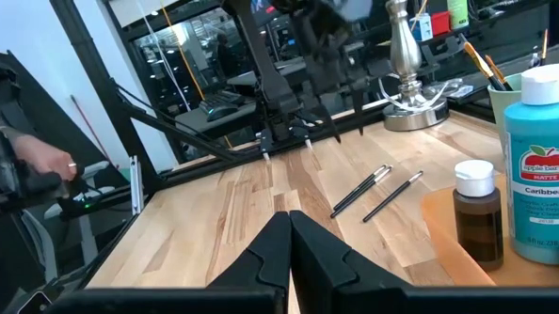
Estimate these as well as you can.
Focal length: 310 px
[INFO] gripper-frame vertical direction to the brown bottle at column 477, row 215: down
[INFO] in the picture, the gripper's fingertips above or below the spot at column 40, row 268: above
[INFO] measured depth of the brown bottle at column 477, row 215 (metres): 0.249
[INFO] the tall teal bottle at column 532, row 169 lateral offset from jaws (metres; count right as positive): 0.193
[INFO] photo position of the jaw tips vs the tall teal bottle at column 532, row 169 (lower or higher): lower
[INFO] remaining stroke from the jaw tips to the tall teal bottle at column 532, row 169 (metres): 0.121
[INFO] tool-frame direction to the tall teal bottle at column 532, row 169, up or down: down
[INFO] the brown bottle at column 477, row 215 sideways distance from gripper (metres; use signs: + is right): 0.164
